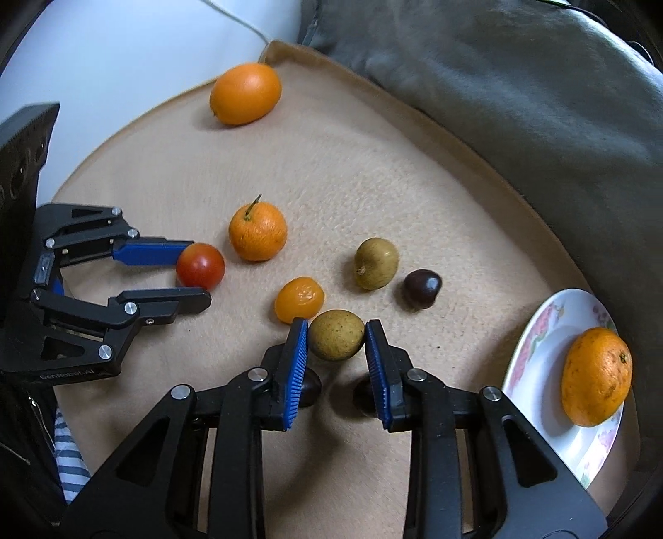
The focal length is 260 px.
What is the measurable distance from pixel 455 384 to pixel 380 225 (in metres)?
0.114

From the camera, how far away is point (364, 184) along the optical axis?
0.606ft

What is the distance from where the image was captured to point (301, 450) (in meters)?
0.111

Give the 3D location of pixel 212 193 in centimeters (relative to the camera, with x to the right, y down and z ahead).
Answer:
(-9.5, -5.4, 18.1)

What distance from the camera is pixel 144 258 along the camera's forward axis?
0.129 m

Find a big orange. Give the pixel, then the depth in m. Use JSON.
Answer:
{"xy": [245, 93], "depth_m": 0.189}

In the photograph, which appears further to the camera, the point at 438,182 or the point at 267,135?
the point at 267,135

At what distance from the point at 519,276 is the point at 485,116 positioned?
4.84 inches

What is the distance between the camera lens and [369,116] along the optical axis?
8.67 inches

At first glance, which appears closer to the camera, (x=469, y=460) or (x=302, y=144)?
(x=469, y=460)

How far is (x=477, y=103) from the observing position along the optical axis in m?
0.141

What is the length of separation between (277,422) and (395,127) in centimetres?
24.2

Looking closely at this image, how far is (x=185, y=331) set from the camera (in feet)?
0.444

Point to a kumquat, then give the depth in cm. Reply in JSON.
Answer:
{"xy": [298, 298], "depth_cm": 13.0}

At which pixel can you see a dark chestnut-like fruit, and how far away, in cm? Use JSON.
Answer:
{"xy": [422, 287], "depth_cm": 13.6}

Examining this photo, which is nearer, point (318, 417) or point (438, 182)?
point (318, 417)

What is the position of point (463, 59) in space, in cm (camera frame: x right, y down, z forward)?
(9.9, -15.5, 13.0)

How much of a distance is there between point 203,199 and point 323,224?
0.099 metres

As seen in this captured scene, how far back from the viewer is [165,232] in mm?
165

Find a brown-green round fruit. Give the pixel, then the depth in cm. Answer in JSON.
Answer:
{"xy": [336, 340], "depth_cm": 10.8}

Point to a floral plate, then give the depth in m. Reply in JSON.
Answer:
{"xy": [533, 357], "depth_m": 0.118}

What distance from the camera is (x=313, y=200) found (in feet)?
0.585

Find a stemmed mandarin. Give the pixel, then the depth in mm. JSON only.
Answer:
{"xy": [257, 232], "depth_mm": 140}
